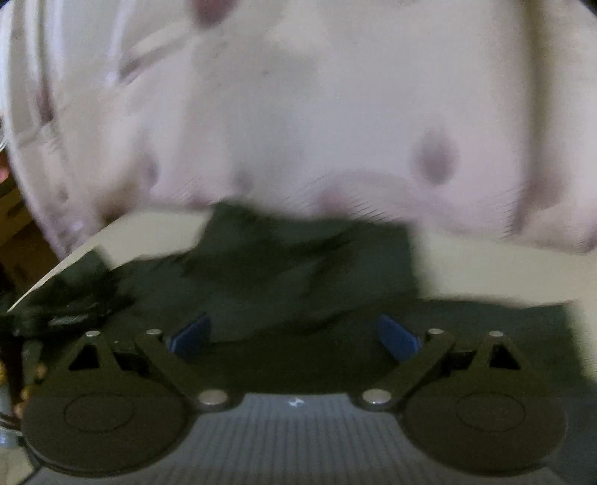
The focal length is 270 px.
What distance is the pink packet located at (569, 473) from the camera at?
I can't find the pink packet in this picture.
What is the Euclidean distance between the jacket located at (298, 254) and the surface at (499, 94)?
About 28.5 cm
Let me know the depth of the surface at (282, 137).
About 33.0 cm
